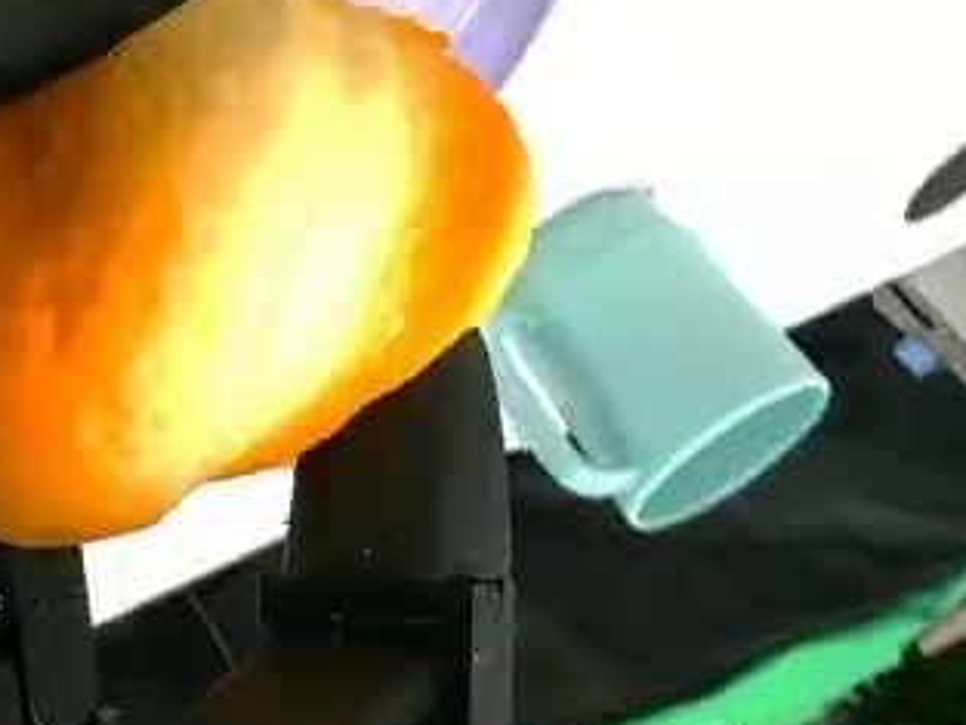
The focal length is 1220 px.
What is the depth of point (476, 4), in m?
0.27
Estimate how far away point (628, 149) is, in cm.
38.5
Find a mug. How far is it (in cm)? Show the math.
Position in the image: (649, 384)
Edges: (538, 456), (726, 281)
Size in pixels = sqrt((726 - 538)**2 + (456 - 281)**2) = 257 px
True size ~ 8.3 cm
Distance = focal length * true size / size in pixels = 1220 * 8.3 / 257 = 39.4 cm
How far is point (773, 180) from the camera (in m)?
0.46
